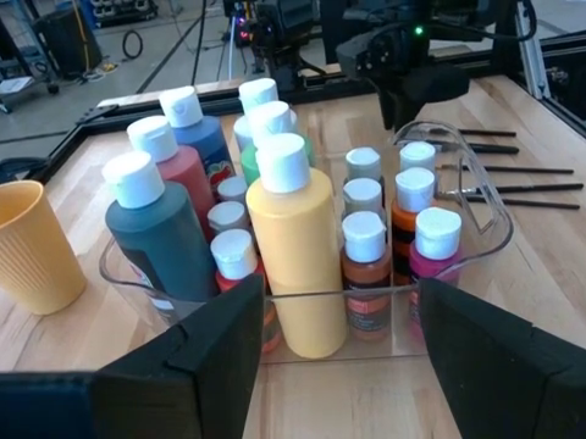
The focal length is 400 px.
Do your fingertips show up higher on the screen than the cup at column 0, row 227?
No.
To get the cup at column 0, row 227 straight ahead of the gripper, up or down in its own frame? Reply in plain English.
Shift down.
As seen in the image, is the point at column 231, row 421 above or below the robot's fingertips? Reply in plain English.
In the image, the point at column 231, row 421 is below the robot's fingertips.
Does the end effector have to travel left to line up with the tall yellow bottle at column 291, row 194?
yes
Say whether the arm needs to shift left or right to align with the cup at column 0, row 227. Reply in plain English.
Confirmed: left.
